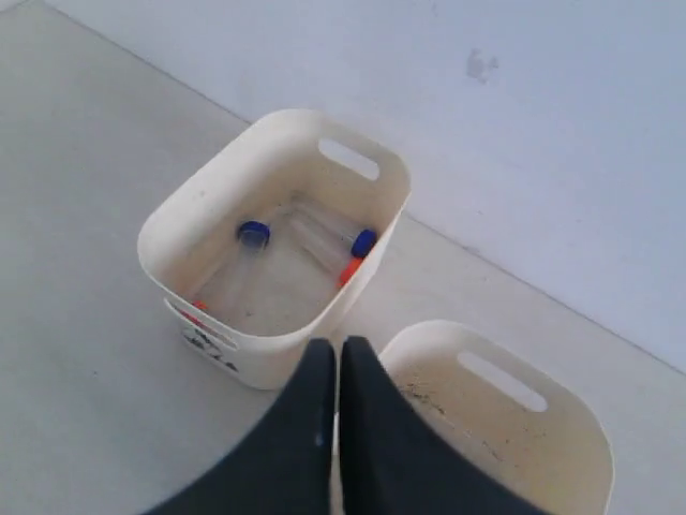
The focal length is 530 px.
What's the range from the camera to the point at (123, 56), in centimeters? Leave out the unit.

79.8

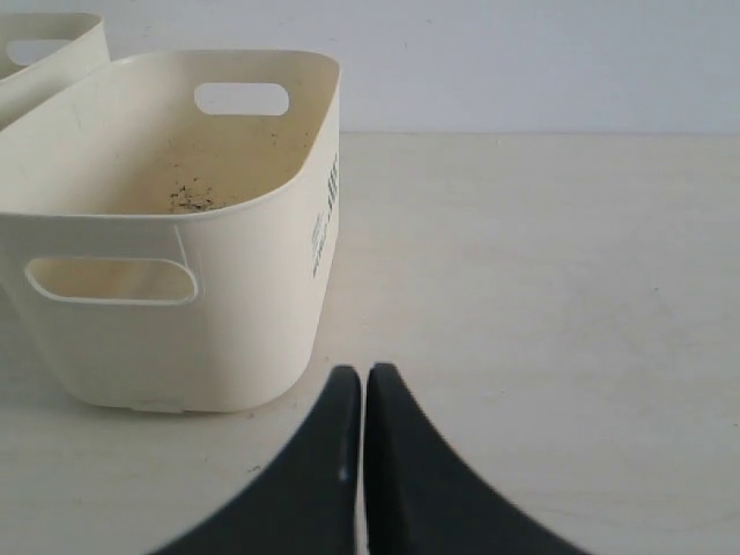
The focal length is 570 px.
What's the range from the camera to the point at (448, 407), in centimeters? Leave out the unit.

33.2

